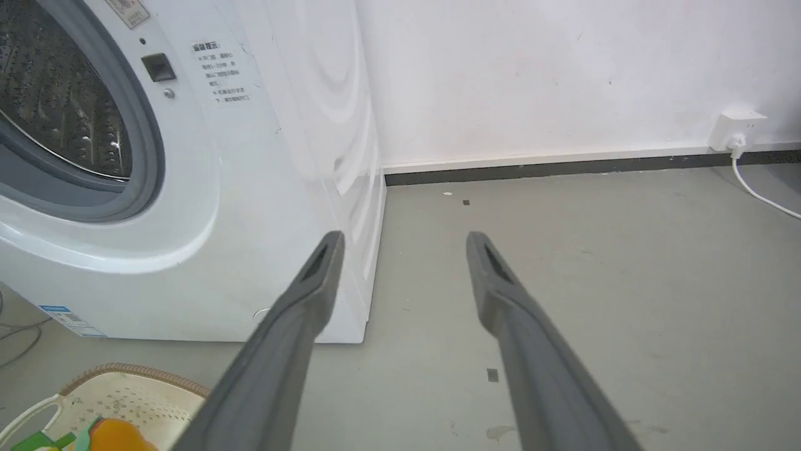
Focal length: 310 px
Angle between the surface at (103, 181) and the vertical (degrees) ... 71
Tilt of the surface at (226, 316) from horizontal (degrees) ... 88
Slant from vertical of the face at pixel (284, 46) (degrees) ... 1
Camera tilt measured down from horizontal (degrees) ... 42
